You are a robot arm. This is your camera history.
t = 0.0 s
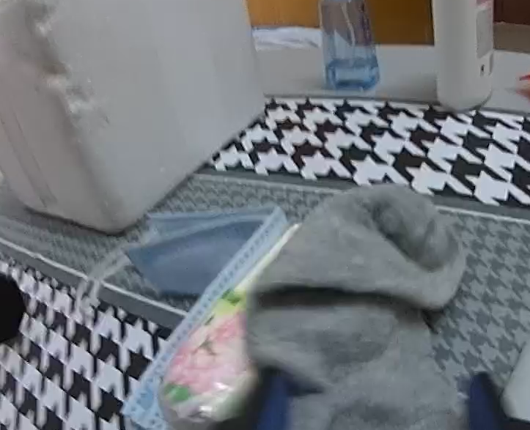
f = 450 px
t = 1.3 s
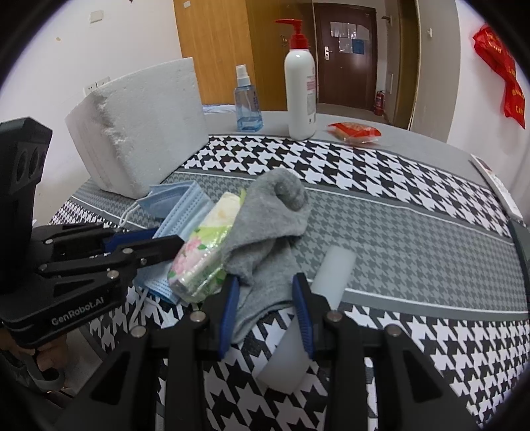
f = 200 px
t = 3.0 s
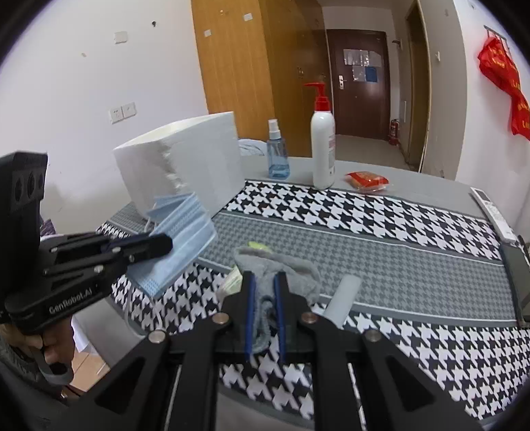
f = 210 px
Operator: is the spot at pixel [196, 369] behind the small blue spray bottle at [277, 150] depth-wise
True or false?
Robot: False
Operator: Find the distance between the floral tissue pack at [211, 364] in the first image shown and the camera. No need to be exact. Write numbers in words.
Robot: Five inches
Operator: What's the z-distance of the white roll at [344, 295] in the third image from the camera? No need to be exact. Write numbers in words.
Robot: Eight inches
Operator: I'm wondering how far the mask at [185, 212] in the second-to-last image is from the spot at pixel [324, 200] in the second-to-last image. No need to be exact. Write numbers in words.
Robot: Five inches
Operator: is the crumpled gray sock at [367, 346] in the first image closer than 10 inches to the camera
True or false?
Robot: True
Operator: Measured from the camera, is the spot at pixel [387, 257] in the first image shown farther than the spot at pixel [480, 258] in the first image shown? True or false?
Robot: False
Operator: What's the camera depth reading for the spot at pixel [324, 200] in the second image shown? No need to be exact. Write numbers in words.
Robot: Eight inches
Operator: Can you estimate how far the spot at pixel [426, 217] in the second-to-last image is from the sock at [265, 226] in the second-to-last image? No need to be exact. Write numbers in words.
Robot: Seven inches
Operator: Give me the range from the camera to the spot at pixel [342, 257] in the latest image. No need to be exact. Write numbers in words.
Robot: Ten inches
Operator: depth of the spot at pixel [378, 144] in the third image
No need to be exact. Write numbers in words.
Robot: One hundred fifteen inches
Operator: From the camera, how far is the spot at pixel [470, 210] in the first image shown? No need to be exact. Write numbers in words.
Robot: Eight inches
